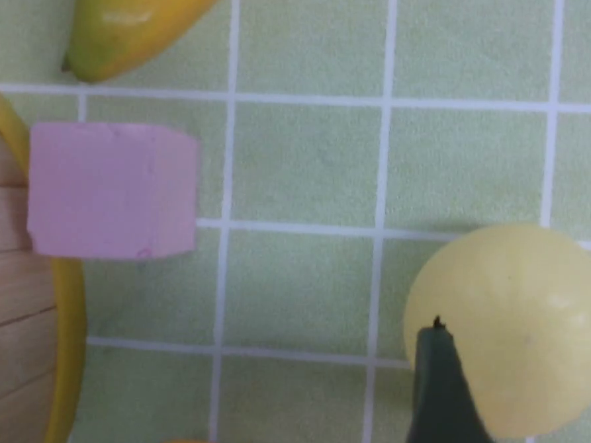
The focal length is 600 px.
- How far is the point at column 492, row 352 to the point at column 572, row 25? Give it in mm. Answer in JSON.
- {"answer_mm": 103}
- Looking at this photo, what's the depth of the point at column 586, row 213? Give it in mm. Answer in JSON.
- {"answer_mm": 179}
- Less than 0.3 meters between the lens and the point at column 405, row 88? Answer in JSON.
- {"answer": true}
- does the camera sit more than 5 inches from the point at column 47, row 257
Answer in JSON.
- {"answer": true}
